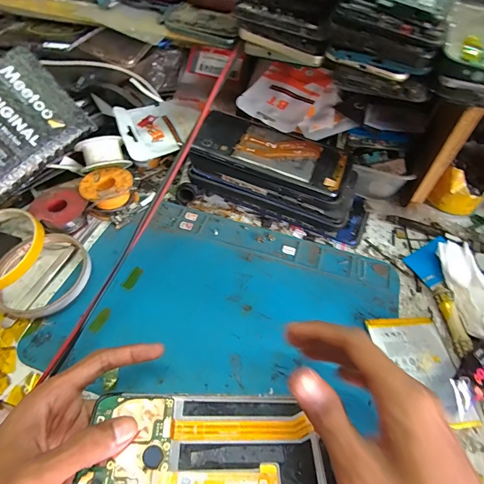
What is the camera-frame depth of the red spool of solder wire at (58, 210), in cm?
34.2
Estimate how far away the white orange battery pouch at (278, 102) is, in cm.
37.6
